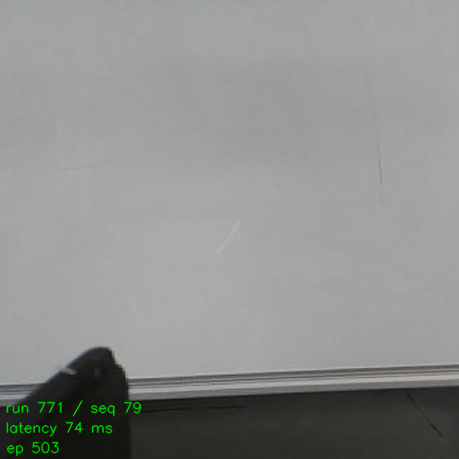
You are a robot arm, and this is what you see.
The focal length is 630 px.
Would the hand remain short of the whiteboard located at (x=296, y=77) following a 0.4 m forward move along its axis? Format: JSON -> {"estimate": false}
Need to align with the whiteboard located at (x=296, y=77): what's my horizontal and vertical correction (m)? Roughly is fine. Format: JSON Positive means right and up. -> {"right_m": -0.02, "up_m": 0.02}
